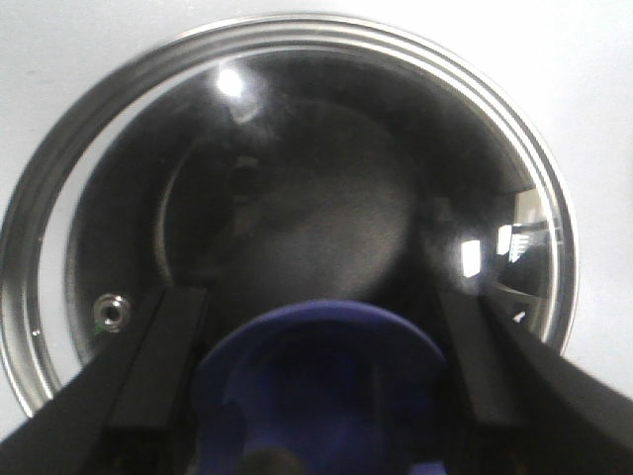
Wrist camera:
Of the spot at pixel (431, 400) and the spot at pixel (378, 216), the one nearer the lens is the spot at pixel (431, 400).
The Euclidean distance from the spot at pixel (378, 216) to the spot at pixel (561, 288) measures 89 mm.
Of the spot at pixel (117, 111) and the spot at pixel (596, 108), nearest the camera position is the spot at pixel (117, 111).
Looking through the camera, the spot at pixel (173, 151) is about 232 mm away.
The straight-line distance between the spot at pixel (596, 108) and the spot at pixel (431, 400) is 223 mm.
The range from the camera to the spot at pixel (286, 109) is 231 mm.
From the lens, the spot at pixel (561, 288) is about 223 mm away.
